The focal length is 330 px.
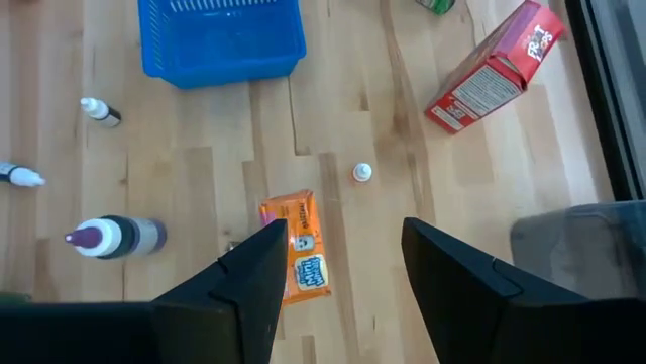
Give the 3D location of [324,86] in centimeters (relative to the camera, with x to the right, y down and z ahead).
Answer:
(0.3, -10.6, 37.7)

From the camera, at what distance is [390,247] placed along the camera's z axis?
0.353 m

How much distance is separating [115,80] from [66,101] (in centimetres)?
5.6

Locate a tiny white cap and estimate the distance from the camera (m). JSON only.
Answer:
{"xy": [362, 173], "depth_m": 0.319}

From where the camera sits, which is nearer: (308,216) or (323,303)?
(308,216)

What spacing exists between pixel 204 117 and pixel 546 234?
37.0 centimetres

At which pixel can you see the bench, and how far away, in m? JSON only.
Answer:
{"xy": [333, 120], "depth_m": 0.371}

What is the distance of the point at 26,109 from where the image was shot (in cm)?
34.7

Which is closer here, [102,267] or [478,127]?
[102,267]

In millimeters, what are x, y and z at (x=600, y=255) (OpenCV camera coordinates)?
(227, 62, 265)

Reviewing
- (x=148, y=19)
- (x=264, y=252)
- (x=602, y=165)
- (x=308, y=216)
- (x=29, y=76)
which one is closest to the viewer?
(x=264, y=252)

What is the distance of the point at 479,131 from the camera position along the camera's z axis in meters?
0.381

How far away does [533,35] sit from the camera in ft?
0.848

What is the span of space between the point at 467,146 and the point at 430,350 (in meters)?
0.226

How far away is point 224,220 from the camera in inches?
13.57

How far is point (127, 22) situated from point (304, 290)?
36.3 centimetres

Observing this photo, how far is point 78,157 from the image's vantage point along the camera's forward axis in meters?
0.343

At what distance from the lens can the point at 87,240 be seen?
0.763 feet

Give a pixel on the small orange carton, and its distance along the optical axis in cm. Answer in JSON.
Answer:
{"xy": [301, 249], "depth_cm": 22.1}

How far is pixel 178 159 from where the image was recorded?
35.1 cm
